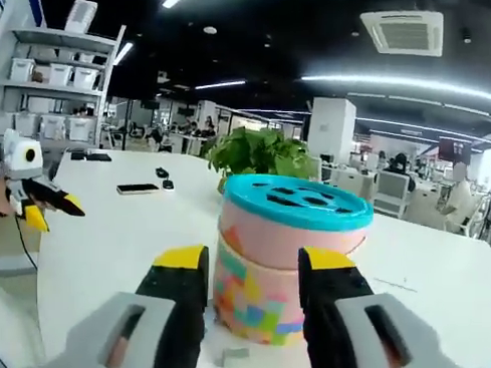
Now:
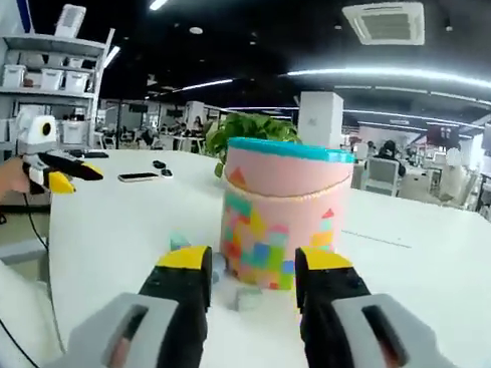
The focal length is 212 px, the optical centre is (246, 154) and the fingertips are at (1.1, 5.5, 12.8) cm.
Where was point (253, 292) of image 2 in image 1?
[239, 354]
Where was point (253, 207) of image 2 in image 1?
[248, 272]
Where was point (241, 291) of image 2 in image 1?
[227, 352]
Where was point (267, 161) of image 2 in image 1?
[268, 226]
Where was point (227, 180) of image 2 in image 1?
[221, 235]
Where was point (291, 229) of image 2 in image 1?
[289, 298]
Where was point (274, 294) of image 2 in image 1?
[267, 350]
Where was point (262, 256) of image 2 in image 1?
[255, 317]
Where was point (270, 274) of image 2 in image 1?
[263, 333]
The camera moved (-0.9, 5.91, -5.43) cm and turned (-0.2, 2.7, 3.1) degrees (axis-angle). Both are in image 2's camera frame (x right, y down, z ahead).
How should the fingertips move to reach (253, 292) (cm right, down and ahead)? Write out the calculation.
Same point in image 1: (239, 354)
Lens distortion: too large to triangulate
Depth by eye ~ 20.5 cm
Right of the camera ~ 0.7 cm
Down from the camera ~ 15.8 cm
Offset = (right, down, depth) - fingertips = (0.7, 15.8, 20.5) - (1.1, 5.5, 12.8) = (-0.4, 10.3, 7.7) cm
Would the fingertips close on that exact spot? no
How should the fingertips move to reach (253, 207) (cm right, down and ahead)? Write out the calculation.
Same point in image 1: (248, 272)
Lens distortion: too large to triangulate
Depth by eye ~ 25.1 cm
Right of the camera = (x - centre x) * depth / focal length = (253 - 246) * 25.1 / 212 = 0.8 cm
Down from the camera = (y - centre y) * depth / focal length = (207 - 154) * 25.1 / 212 = 6.3 cm
Offset = (right, down, depth) - fingertips = (0.8, 6.3, 25.1) - (1.1, 5.5, 12.8) = (-0.3, 0.8, 12.3) cm
Would the fingertips close on that exact spot? no
